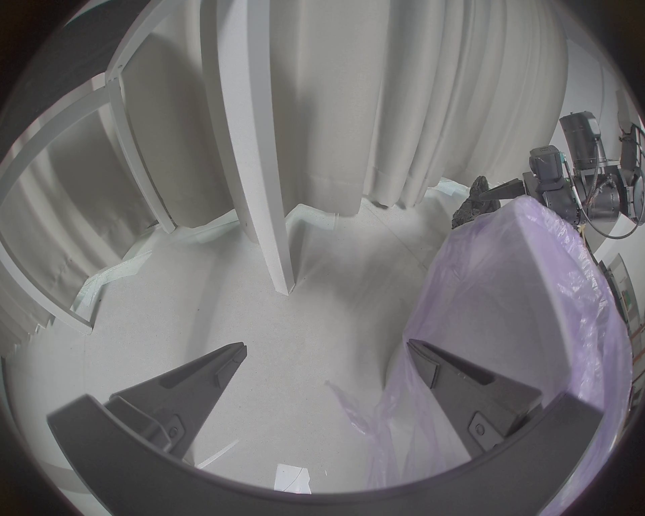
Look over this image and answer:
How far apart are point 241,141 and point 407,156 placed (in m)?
0.359

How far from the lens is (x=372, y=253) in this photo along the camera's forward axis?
14.24 inches

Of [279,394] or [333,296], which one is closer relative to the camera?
[279,394]

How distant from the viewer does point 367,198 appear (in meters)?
0.470

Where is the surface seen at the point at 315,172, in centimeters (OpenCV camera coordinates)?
(-1.4, -17.9, 33.7)

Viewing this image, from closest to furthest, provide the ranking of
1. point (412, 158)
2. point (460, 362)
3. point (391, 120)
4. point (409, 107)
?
1. point (460, 362)
2. point (409, 107)
3. point (391, 120)
4. point (412, 158)

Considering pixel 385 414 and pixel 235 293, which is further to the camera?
pixel 235 293

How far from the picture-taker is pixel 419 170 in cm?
35.3

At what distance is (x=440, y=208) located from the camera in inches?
20.05

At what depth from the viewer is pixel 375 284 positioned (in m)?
0.313

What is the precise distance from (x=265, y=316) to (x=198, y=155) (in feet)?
1.041

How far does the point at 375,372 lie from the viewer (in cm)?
21.8

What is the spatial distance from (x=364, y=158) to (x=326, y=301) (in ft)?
0.877

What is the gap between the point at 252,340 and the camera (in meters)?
0.239

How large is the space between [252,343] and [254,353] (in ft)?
0.049

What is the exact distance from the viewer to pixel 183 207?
0.972 feet

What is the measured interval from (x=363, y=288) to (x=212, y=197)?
1.180ft

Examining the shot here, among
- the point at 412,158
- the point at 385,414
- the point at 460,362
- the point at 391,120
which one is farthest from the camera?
the point at 412,158

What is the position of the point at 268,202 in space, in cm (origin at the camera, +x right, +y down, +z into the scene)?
(-4.9, -5.2, 15.1)

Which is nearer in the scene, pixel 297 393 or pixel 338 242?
pixel 297 393

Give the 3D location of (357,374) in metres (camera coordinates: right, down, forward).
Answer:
(0.050, 0.164, 0.217)

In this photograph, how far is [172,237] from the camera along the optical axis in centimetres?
35.9

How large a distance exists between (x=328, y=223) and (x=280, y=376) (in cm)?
32.5
